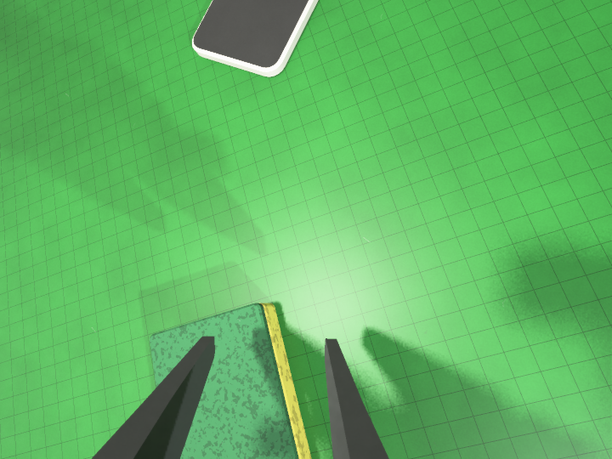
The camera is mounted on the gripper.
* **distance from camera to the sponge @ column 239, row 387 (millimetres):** 171
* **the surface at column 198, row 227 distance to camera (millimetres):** 222
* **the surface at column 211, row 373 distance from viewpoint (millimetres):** 176
